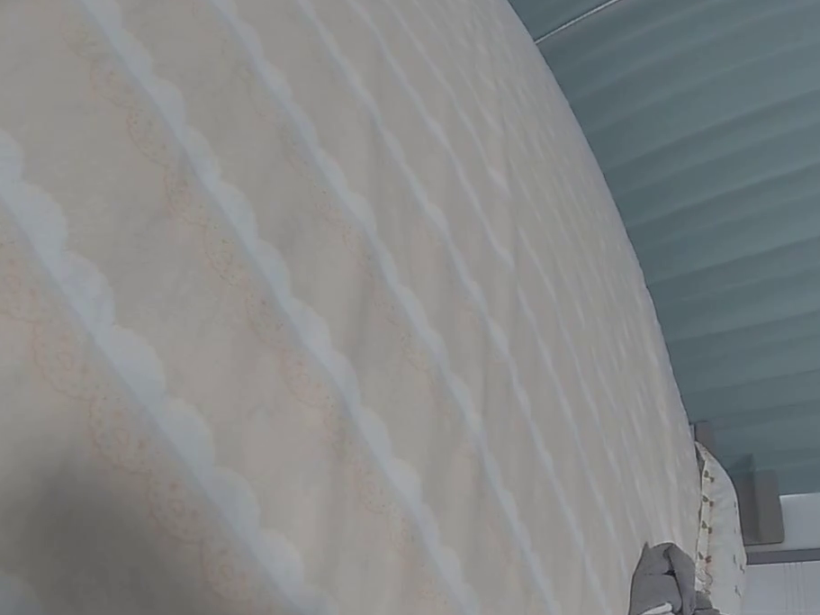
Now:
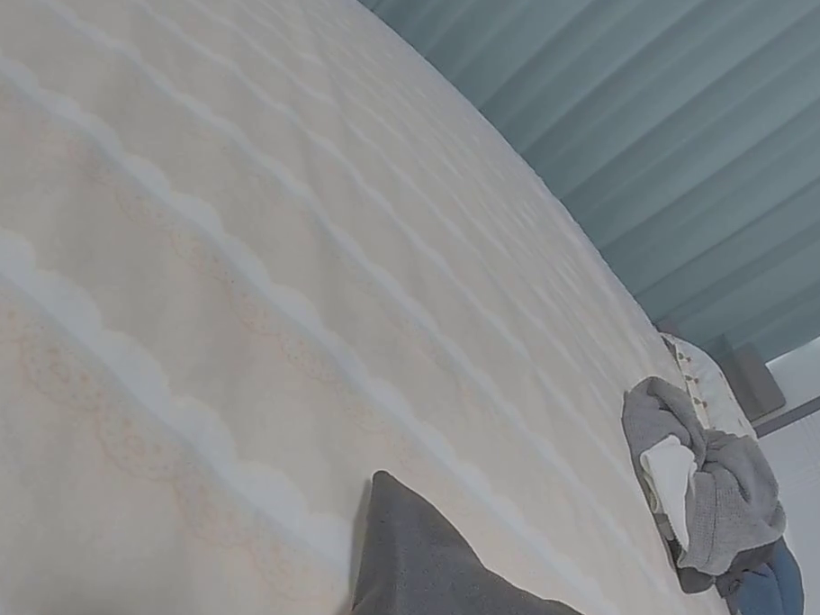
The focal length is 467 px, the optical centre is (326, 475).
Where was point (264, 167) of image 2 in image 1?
[454, 393]
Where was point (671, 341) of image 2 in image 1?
[703, 455]
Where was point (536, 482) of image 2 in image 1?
out of view
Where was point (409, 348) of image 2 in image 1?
[507, 577]
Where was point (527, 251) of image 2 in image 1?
[614, 403]
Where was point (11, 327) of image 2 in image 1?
out of view
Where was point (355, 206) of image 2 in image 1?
[506, 421]
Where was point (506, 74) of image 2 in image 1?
[645, 148]
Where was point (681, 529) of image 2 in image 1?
out of view
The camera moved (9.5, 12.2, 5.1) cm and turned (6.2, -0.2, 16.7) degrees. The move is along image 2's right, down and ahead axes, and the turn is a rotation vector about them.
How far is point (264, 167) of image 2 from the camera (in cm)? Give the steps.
In image 1: (454, 393)
Lens distortion: too large to triangulate
Depth by eye: about 21.5 cm
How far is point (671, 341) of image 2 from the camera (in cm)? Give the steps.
In image 1: (703, 455)
Lens distortion: too large to triangulate
Depth by eye: about 109.7 cm
